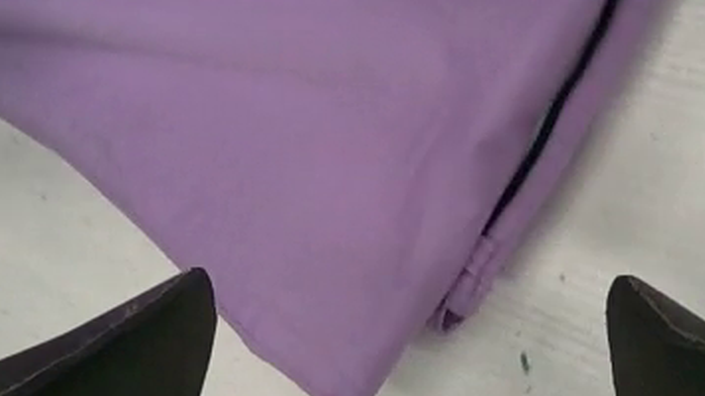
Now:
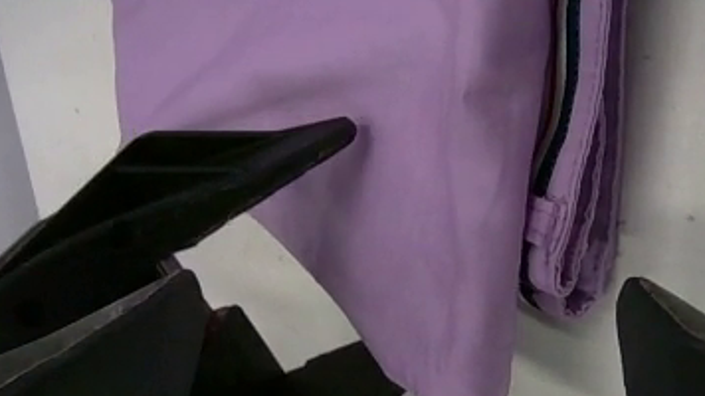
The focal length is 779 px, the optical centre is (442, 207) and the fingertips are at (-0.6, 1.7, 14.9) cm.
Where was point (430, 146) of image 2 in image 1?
[392, 164]
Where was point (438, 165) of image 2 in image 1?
[397, 186]
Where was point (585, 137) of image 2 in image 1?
[537, 202]
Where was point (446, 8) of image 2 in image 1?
[464, 70]
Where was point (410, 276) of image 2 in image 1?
[325, 267]
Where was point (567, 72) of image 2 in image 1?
[532, 148]
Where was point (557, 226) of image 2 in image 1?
[491, 263]
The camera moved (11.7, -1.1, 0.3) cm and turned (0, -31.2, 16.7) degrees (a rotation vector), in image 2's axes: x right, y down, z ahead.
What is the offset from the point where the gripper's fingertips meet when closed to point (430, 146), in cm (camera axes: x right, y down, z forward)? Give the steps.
Same point in image 1: (392, 164)
Lens distortion: small
With the camera's turn undone = (392, 164) rotated by (0, 31.2, -16.7) degrees = (828, 109)
Shift in x = 828 - 430 = 398 px
Pixels from centre = 828 - 442 = 386 px
Depth = (focal length * move right - pixels from centre * move ahead) / shift = (779 * 11.7 - 386 * 0.3) / 398 = (9114.3 - 115.8) / 398 = 8998.5 / 398 = 22.6 cm
Right of the camera = (x - centre x) * depth / focal length = (430 - 442) * 22.6 / 779 = -0.3 cm
Down from the camera = (y - centre y) * depth / focal length = (146 - 207) * 22.6 / 779 = -1.8 cm
Offset = (right, down, depth) - fingertips = (-0.3, -1.8, 22.6) - (-0.6, 1.7, 14.9) = (0.3, -3.5, 7.7) cm
If I closed now, would that point be between the fingertips? no
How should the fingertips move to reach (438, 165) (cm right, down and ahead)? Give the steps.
Same point in image 1: (397, 186)
Lens distortion: small
With the camera's turn undone = (397, 186) rotated by (0, 31.2, -16.7) degrees = (842, 131)
Shift in x = 842 - 438 = 404 px
Pixels from centre = 842 - 442 = 400 px
Depth = (focal length * move right - pixels from centre * move ahead) / shift = (779 * 11.7 - 400 * 0.3) / 404 = (9114.3 - 120) / 404 = 8994.3 / 404 = 22.3 cm
Right of the camera = (x - centre x) * depth / focal length = (438 - 442) * 22.3 / 779 = -0.1 cm
Down from the camera = (y - centre y) * depth / focal length = (165 - 207) * 22.3 / 779 = -1.2 cm
Offset = (right, down, depth) - fingertips = (-0.1, -1.2, 22.3) - (-0.6, 1.7, 14.9) = (0.5, -2.9, 7.4) cm
If I closed now, would that point be between the fingertips? no
